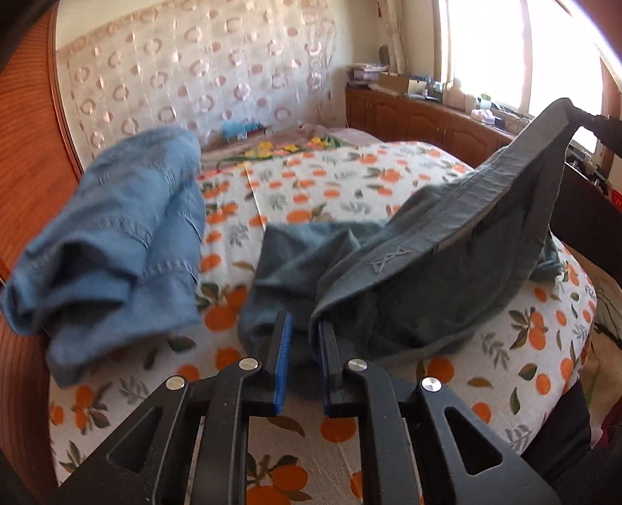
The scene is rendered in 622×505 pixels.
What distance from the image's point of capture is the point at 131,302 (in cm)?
12.7

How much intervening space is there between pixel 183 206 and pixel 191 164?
0.068 m

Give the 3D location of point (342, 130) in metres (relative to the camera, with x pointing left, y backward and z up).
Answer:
(-0.232, -1.329, 0.813)

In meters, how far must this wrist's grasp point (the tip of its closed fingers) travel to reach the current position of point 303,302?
0.024

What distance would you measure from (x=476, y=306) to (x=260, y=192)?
0.883 feet

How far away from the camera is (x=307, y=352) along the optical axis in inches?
5.31

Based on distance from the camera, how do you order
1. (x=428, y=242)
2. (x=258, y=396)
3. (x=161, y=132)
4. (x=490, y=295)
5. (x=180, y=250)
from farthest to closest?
(x=161, y=132)
(x=180, y=250)
(x=490, y=295)
(x=428, y=242)
(x=258, y=396)

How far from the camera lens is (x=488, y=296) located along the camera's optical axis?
0.129 meters

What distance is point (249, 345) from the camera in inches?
5.68

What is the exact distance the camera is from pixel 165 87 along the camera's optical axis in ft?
3.976

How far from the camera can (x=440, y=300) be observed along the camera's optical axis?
13.8 centimetres

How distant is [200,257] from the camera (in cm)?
21.0

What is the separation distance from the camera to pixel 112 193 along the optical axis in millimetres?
131

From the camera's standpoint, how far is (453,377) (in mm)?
126

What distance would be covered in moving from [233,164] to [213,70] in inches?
43.37

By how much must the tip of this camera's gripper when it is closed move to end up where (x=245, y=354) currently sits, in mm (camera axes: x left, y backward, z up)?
(41, -20, -29)

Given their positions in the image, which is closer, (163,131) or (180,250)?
(180,250)

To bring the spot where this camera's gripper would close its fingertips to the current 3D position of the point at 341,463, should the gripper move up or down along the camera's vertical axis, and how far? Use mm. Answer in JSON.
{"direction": "down", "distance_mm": 80}

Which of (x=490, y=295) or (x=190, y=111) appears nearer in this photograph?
(x=490, y=295)

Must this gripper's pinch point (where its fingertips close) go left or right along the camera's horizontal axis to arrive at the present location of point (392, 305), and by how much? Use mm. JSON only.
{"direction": "right", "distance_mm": 55}

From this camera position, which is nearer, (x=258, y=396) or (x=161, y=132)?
(x=258, y=396)

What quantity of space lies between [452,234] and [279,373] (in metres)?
0.093

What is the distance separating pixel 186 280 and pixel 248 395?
0.392ft

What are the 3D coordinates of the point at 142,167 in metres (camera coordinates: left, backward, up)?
(0.142, -0.161, 0.081)

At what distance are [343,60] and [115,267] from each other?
235.6cm

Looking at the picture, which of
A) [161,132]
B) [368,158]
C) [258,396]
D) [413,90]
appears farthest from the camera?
[413,90]

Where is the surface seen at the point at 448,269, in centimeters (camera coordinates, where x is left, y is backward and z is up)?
(-9.3, -13.6, -0.6)
